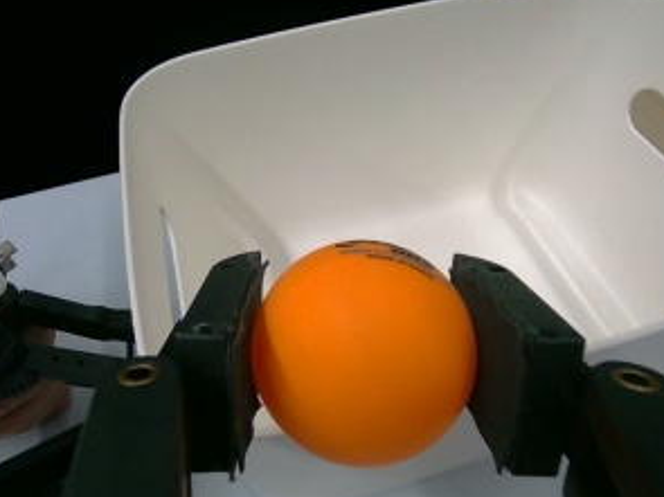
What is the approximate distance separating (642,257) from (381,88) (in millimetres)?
173

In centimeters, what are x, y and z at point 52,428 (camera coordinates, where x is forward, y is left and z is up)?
(26.3, 15.6, -10.1)

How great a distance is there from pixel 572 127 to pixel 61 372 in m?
0.304

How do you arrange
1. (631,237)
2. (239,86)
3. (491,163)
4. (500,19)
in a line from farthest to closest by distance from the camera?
(491,163) > (631,237) > (500,19) > (239,86)

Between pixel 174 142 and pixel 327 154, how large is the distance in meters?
0.091

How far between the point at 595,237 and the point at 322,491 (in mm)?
220

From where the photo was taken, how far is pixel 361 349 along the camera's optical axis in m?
0.064

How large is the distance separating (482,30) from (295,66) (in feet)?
0.340

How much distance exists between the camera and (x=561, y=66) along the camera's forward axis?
290 mm

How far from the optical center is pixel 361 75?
261 millimetres

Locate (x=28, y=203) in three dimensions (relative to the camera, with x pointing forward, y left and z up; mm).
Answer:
(362, 233, 35)

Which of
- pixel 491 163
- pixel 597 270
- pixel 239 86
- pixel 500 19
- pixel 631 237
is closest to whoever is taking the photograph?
pixel 239 86

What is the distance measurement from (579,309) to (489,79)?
5.78 inches

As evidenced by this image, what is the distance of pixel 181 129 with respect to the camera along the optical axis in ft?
0.790

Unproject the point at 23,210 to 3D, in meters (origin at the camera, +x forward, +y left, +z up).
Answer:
(0.358, 0.234, 0.029)

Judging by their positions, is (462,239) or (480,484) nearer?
(480,484)

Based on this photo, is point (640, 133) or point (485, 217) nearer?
point (640, 133)

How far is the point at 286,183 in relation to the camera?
0.969ft

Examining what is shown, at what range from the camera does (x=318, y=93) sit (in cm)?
26.0

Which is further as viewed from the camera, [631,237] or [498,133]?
[498,133]

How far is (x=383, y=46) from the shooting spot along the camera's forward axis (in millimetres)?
253

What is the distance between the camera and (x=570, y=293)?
30.7 cm

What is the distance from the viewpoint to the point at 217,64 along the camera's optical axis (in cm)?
22.8
